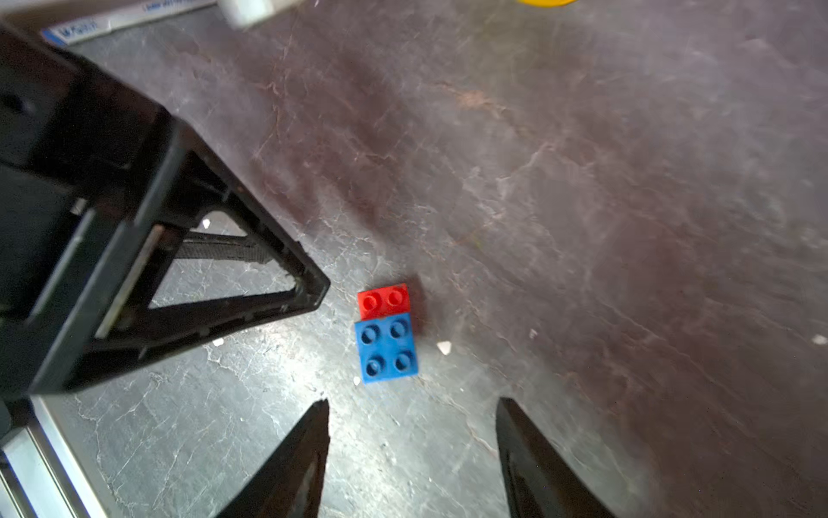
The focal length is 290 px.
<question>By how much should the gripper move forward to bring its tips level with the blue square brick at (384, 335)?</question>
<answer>6.2cm more.</answer>
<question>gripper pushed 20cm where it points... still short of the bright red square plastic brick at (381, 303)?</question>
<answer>no</answer>
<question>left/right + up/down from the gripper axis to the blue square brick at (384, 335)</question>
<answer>Shift 1.5cm left and 2.1cm down.</answer>
